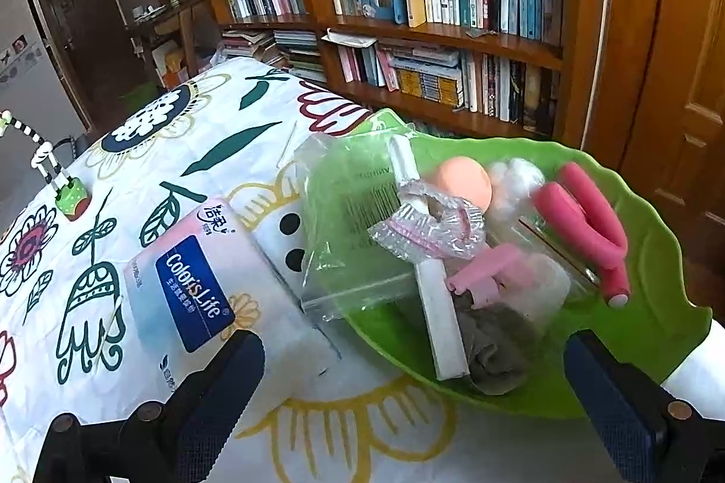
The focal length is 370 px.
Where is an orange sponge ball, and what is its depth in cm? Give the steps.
Location: (466, 179)
Edges: (439, 165), (492, 193)
Size in the image = sqrt((492 - 439)**2 + (193 - 165)**2) = 60 px
True size ~ 3.5 cm
Distance = focal length * true size / size in the image = 370 * 3.5 / 60 = 21.6 cm
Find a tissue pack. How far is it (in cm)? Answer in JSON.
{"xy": [188, 289], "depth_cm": 16.2}
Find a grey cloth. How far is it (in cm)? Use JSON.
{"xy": [495, 346], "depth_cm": 14.9}
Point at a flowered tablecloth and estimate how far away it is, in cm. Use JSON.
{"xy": [117, 176], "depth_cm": 32.3}
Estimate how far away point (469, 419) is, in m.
0.164
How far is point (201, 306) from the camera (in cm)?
15.6
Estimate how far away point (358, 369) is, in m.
0.185
